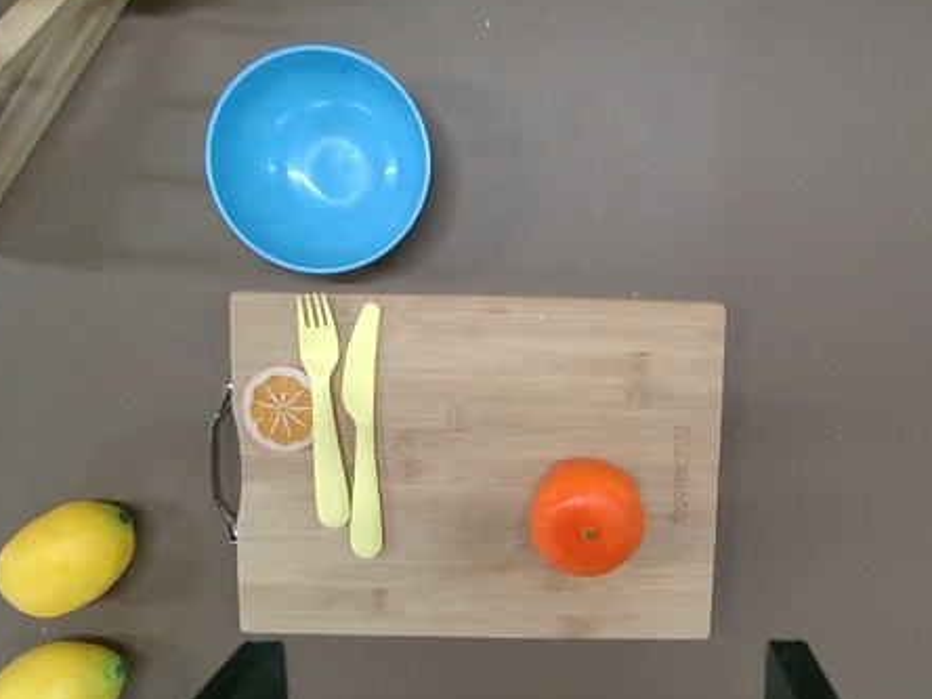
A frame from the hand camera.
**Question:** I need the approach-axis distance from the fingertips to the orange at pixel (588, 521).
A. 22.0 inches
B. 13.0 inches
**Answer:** B.

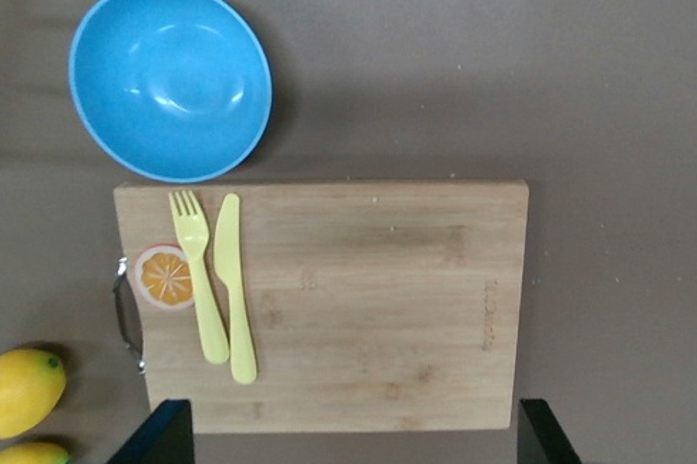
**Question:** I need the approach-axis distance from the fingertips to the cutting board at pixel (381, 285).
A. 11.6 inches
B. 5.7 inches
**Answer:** A.

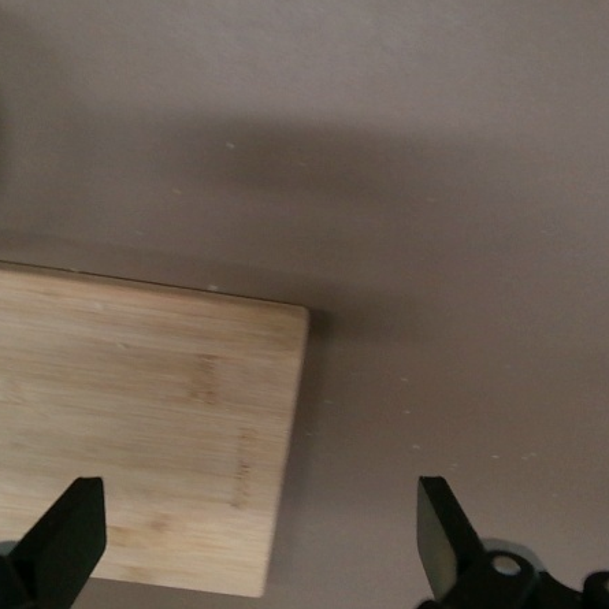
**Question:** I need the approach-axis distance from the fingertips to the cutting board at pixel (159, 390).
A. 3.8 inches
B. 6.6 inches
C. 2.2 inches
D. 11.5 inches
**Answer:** B.

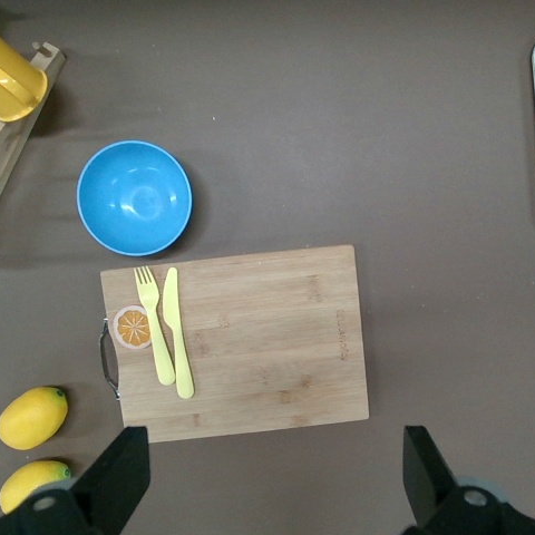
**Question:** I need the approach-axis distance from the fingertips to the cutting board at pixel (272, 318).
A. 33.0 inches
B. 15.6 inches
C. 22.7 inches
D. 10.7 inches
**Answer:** B.

